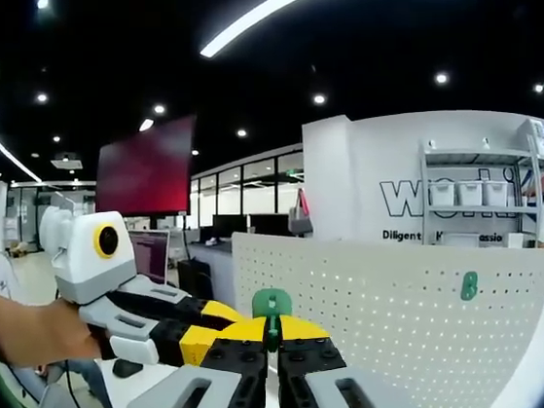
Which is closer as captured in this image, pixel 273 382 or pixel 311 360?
pixel 311 360

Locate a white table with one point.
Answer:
(542, 360)

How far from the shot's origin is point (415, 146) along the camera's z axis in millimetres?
2104

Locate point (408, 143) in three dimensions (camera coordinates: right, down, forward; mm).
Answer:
(1749, -822, 2162)

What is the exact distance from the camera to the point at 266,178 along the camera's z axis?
440.9 centimetres

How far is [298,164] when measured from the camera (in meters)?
3.875

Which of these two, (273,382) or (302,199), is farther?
(302,199)

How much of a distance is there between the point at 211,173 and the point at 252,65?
394.4 cm

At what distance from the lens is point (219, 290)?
2337 millimetres

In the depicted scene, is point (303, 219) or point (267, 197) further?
point (267, 197)

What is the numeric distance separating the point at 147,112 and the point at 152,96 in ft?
1.694

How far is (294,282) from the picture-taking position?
389 millimetres

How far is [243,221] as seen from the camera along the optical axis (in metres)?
3.276

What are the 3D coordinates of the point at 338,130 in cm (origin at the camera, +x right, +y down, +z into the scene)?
(89.2, -100.7, 258.4)

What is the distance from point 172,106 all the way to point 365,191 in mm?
3377

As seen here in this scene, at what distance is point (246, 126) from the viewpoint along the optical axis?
13.453 feet

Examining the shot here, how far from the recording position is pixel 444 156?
1.530 m

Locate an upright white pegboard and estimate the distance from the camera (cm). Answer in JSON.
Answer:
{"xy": [386, 312], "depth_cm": 26.1}

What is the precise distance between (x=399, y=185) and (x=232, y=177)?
3.966 meters

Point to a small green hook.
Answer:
[468, 285]
